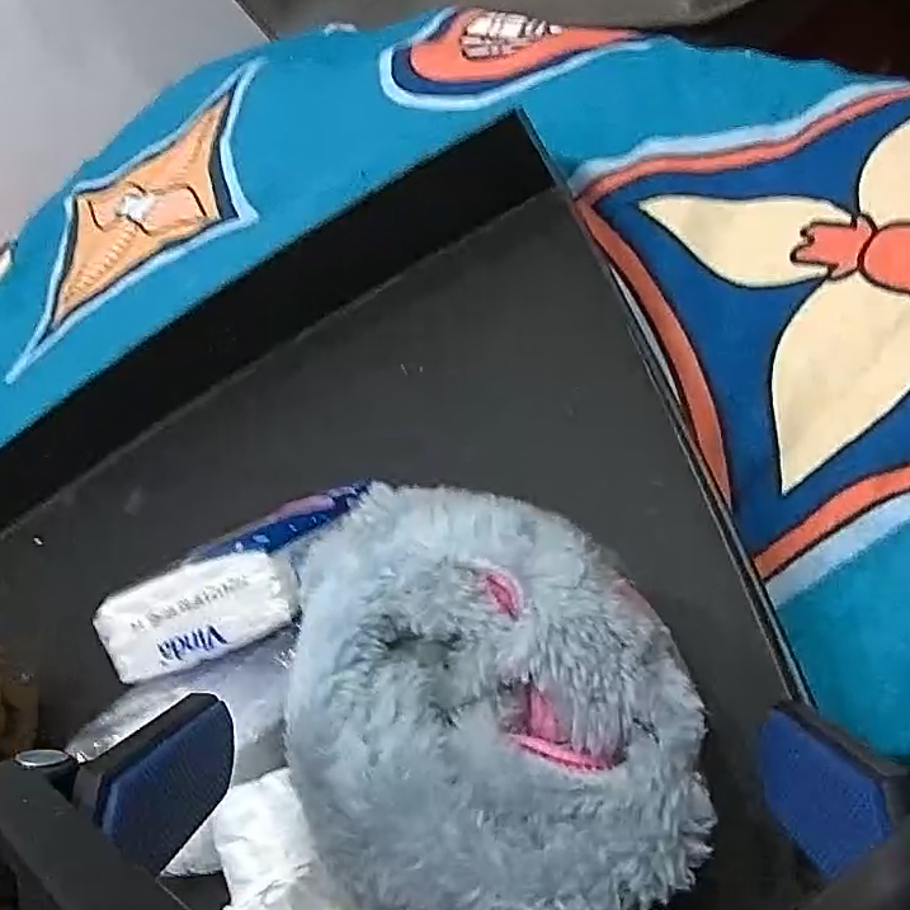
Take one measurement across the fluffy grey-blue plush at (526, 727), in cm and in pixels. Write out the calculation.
True span ≈ 6.4 cm
Endpoints: (287, 727), (702, 727)
Apparent span = 702 - 287 = 415 px
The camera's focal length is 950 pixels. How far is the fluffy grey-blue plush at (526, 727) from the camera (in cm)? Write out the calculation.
Distance = focal length · true span / apparent span = 950 · 6.4 / 415 = 14.7 cm
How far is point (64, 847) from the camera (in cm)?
7.2
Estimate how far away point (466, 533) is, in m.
0.141
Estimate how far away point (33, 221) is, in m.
0.581
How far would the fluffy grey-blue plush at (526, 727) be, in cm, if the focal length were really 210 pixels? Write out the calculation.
Distance = focal length · true span / apparent span = 210 · 6.4 / 415 = 3.2 cm
